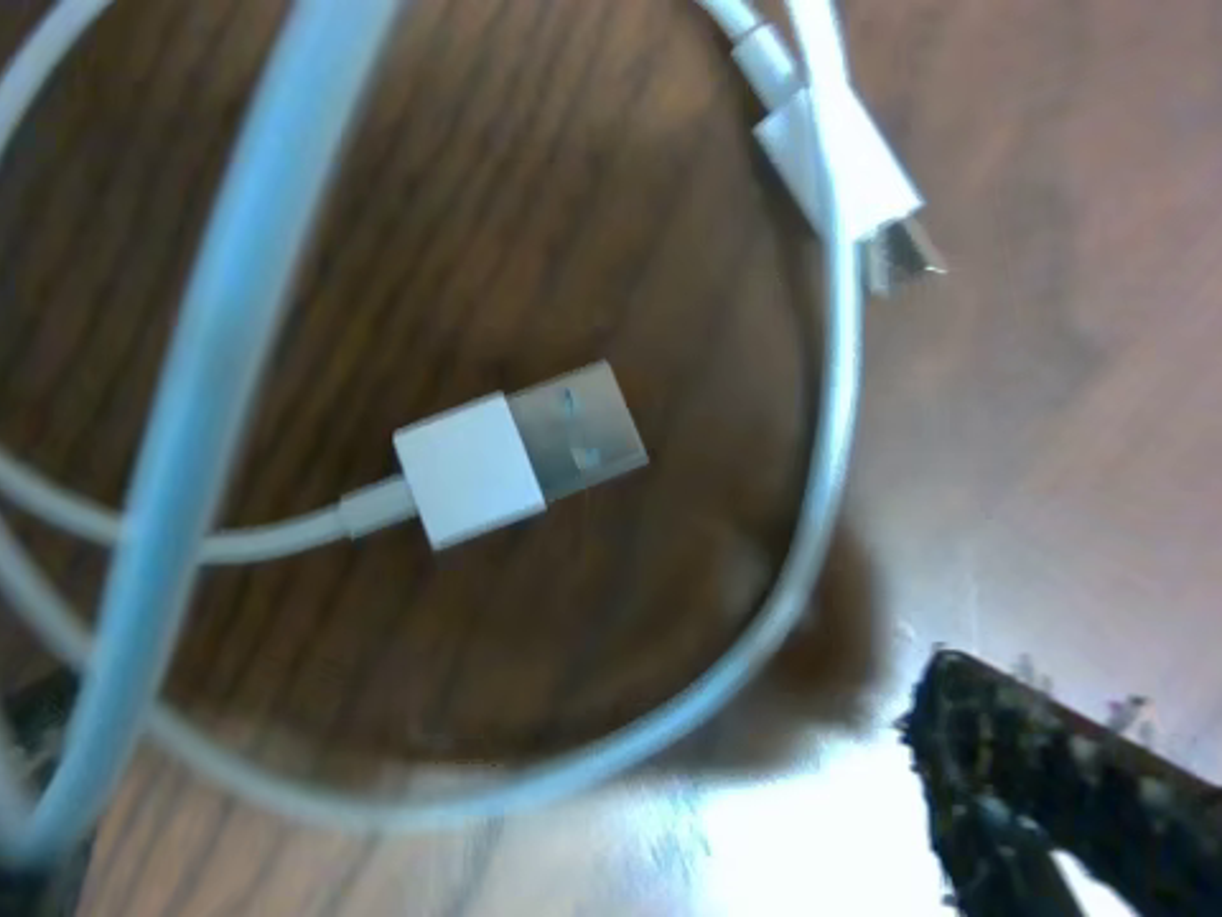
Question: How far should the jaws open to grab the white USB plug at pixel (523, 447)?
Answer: Edge to edge, the white USB plug at pixel (523, 447) spans 0.014 meters.

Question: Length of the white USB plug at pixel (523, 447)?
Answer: The span of the white USB plug at pixel (523, 447) along its longest direction is 0.027 meters.

